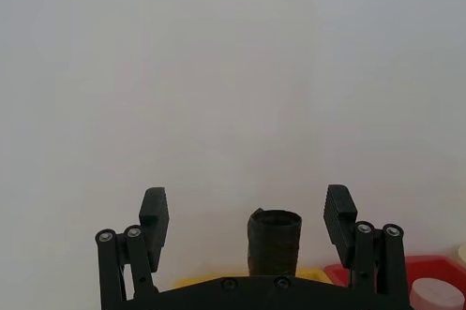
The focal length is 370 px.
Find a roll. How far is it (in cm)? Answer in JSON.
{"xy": [273, 242], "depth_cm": 31.8}
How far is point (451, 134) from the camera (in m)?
0.48
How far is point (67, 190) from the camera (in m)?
0.42
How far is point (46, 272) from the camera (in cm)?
44.0
